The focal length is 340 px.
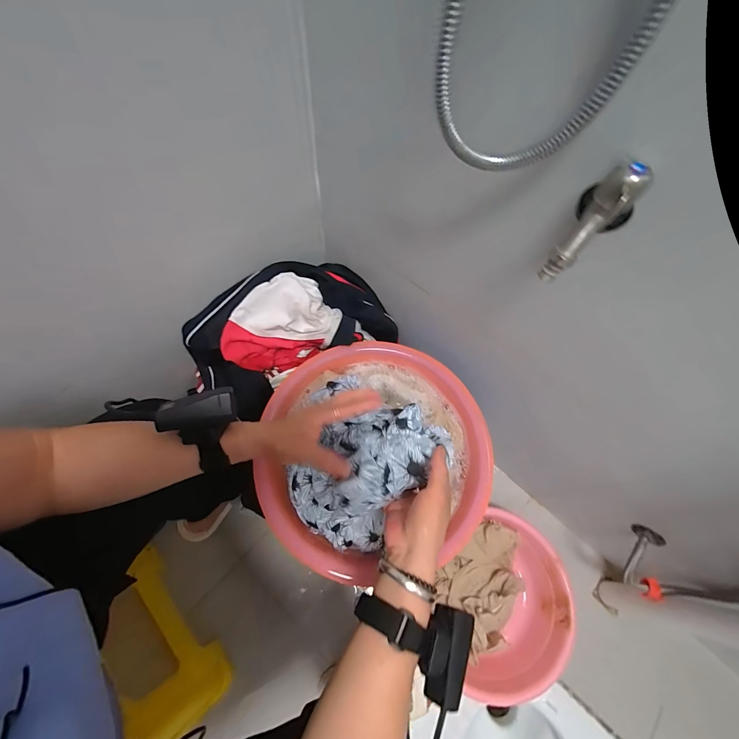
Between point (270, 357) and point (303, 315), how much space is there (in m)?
0.088

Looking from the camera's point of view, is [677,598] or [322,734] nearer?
[322,734]

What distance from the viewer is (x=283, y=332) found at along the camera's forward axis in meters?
0.547

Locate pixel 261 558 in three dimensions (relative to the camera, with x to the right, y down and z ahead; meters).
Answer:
(-0.224, 0.393, 0.703)

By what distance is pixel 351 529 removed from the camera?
45.6 centimetres

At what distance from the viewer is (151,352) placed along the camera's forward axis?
1.874 ft

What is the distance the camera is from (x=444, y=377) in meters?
0.542

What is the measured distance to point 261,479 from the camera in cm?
48.7

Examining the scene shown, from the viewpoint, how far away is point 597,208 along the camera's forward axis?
28.1 cm

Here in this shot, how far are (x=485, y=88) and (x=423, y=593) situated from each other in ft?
1.455

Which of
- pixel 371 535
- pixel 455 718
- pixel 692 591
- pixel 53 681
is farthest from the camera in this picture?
pixel 455 718

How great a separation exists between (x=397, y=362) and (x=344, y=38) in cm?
43.1

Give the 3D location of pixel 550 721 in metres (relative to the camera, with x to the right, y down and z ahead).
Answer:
(0.365, 0.710, 0.681)

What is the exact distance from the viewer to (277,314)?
52.9cm

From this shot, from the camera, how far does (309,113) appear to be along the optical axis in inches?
18.62

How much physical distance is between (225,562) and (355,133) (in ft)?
2.689

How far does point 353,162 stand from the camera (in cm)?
54.6

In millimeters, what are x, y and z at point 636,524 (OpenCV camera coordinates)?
(456, 264, 577)

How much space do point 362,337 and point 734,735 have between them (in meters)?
1.105

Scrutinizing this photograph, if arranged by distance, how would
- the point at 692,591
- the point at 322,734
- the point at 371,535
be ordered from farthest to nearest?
the point at 692,591
the point at 371,535
the point at 322,734

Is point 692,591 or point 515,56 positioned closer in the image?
point 515,56

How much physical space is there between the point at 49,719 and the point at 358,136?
65.7 centimetres

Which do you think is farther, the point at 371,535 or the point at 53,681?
the point at 371,535
